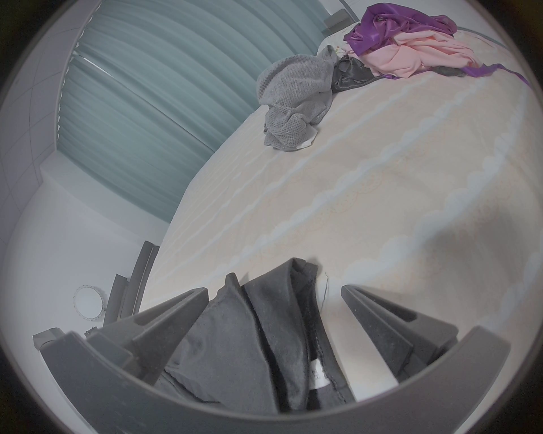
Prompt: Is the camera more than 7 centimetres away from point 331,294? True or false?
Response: true

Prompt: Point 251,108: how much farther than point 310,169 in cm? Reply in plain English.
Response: Just about 95.5 centimetres.

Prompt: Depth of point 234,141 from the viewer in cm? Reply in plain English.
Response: Somewhere near 71.6 centimetres.

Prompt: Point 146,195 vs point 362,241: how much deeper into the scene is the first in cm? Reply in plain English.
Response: Estimated 160.1 centimetres.

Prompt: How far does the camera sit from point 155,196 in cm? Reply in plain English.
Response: Around 172.3 centimetres.

